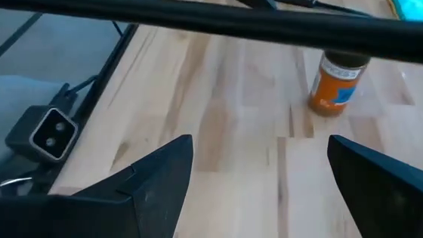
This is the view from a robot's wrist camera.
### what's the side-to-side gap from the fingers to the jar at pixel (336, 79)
8.9 centimeters to the right

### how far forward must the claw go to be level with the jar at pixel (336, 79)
14.4 centimeters

